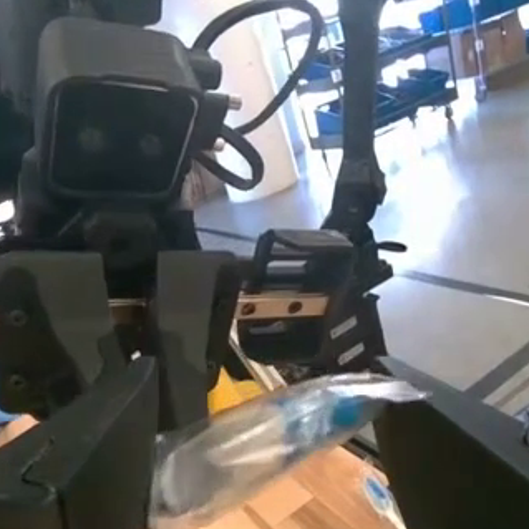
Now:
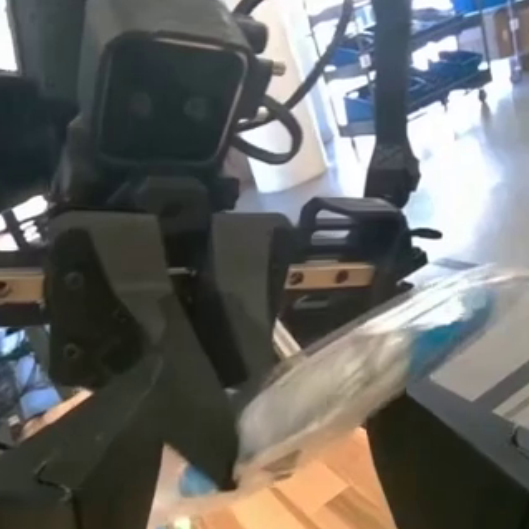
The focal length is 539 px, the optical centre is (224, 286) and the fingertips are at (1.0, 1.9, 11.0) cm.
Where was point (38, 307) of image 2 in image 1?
out of view
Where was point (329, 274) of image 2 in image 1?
[281, 305]
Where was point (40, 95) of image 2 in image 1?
[12, 108]
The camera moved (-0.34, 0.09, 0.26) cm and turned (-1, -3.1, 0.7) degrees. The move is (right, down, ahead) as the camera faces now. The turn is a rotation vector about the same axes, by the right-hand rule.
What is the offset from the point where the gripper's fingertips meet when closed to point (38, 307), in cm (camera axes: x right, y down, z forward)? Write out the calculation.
Match in image 1: out of view, so can't triangulate
Estimated depth ≈ 16.6 cm
Right of the camera = (x - centre x) · depth / focal length = (38 - 224) · 16.6 / 539 = -5.7 cm
Down from the camera = (y - centre y) · depth / focal length = (307 - 286) · 16.6 / 539 = 0.6 cm
From the fingertips = (right, down, depth) - fingertips = (-5.7, 0.6, 16.6) - (1.0, 1.9, 11.0) = (-6.7, -1.3, 5.6) cm
Between the fingers? no
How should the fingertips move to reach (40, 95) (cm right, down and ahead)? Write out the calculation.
Match in image 1: (12, 108)
Lens distortion: small
Corrected for the turn = (12, 108) rotated by (1, 3.1, -0.7) degrees = (42, 104)
Parallax in y = 104 - 95 = 9 px, too small to triangulate
Estimated depth ≈ 23.3 cm
Right of the camera = (x - centre x) · depth / focal length = (40 - 224) · 23.3 / 539 = -8.0 cm
Down from the camera = (y - centre y) · depth / focal length = (95 - 286) · 23.3 / 539 = -8.3 cm
From the fingertips = (right, down, depth) - fingertips = (-8.0, -8.3, 23.3) - (1.0, 1.9, 11.0) = (-9.0, -10.2, 12.3) cm
Between the fingers? no
